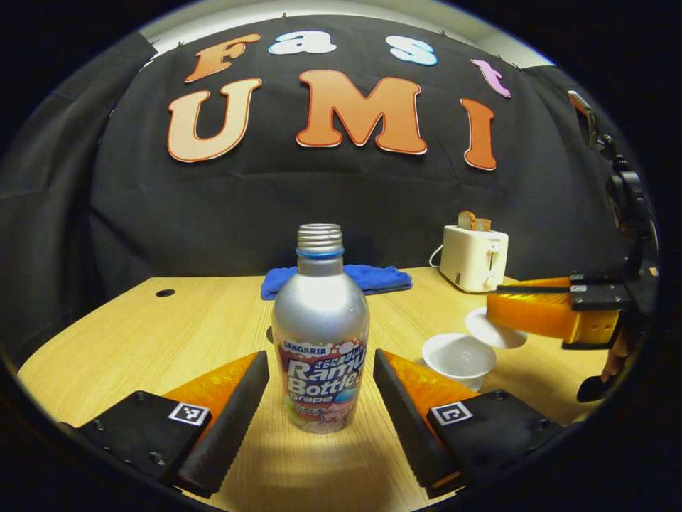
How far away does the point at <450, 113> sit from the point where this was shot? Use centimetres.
Around 53 centimetres.

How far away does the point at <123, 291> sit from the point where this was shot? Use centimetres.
Around 51 centimetres.

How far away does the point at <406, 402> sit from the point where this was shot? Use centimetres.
Around 8 centimetres.

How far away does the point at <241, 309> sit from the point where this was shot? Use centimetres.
Around 39 centimetres.

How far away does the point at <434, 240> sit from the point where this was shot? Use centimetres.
Around 68 centimetres.

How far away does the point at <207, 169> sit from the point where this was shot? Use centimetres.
Around 48 centimetres.

